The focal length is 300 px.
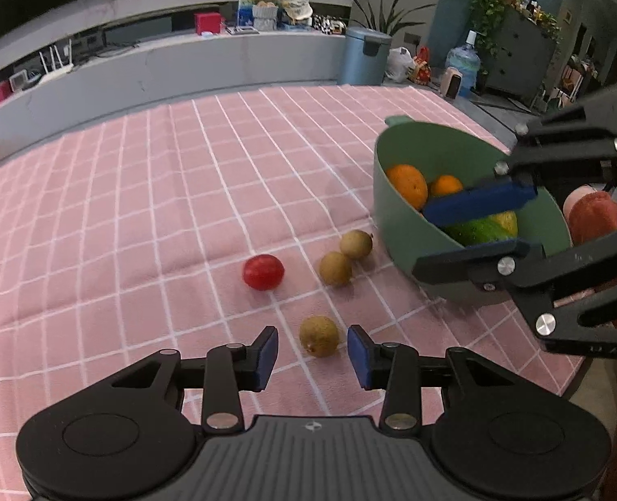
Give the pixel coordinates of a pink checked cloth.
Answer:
(148, 233)

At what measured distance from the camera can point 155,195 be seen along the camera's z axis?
0.905 feet

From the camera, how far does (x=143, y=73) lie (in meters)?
1.18

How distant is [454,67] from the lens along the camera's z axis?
1839 millimetres

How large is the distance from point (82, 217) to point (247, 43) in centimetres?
149.9

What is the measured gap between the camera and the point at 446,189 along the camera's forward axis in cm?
28.3

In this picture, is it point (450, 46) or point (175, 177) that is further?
point (450, 46)

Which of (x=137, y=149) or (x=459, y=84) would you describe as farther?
(x=459, y=84)

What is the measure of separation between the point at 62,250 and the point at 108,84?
1459 millimetres

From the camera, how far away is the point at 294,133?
0.38 m

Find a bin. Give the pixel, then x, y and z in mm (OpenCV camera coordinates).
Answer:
(364,56), at (280, -991, 1295)

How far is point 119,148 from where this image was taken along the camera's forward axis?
32.8 centimetres

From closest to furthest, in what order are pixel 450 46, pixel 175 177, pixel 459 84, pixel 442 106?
pixel 175 177 → pixel 442 106 → pixel 459 84 → pixel 450 46

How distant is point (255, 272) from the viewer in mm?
211

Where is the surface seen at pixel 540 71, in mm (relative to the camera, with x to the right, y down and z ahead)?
(2476, -1965, 2089)

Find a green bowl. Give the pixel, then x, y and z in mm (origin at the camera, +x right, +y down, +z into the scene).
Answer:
(397, 233), at (62, -12, 207)

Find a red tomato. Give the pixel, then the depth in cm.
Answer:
(263, 272), 21.1 cm

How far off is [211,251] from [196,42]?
1.50 m

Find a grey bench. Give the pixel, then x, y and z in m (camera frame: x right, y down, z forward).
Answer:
(230, 66), at (-0.421, -0.990, 1.372)

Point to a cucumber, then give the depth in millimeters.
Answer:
[474,231], 194 millimeters

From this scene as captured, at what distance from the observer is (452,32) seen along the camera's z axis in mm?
1857

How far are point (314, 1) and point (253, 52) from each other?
24.17 inches

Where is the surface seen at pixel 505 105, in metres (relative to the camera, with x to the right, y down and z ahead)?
(1.863, -1.405, 2.198)
